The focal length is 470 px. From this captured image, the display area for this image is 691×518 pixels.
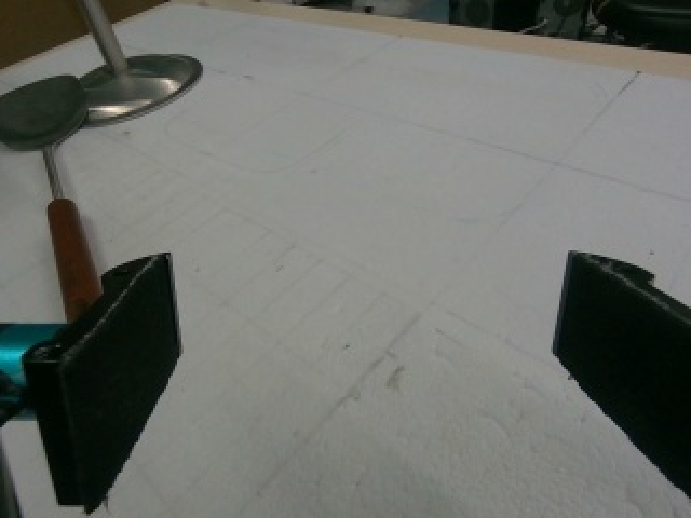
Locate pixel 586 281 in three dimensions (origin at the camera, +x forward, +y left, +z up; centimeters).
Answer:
(9.1, -4.5, -0.4)

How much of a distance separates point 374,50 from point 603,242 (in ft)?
0.937

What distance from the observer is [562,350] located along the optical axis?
0.099m

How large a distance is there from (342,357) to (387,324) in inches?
0.96

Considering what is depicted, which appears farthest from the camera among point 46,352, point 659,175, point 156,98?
point 156,98

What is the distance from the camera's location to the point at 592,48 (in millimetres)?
369

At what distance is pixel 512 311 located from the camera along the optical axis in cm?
19.7

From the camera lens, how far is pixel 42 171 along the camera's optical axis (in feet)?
1.126

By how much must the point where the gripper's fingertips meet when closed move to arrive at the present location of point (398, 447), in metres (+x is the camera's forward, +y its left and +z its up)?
(0.049, -0.016, -0.058)

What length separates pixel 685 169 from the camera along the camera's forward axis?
0.250m

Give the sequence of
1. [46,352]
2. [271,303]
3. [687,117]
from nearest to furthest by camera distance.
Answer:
[46,352], [271,303], [687,117]

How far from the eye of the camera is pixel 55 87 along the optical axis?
40.8cm

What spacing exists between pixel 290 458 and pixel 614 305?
11.9cm

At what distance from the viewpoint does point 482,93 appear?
337mm

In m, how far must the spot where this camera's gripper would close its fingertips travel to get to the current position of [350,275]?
0.111

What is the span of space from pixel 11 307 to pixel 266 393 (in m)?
0.157

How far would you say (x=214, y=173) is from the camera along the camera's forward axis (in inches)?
12.06

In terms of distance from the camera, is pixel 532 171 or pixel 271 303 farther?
pixel 532 171

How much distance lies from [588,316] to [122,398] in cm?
8.4

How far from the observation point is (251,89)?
1.311 feet

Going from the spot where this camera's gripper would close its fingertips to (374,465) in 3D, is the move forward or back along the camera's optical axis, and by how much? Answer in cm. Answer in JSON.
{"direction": "forward", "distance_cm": 4.5}

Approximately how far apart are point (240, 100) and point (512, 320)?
29.2cm

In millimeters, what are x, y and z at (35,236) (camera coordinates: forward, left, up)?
(281, 194, 14)

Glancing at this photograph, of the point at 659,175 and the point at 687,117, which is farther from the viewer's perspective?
the point at 687,117

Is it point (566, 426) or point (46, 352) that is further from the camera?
point (566, 426)

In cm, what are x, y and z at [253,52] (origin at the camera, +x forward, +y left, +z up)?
(46.4, 9.2, 20.7)

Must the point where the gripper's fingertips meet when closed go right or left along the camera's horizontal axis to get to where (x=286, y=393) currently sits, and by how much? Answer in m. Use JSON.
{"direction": "left", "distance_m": 0.025}
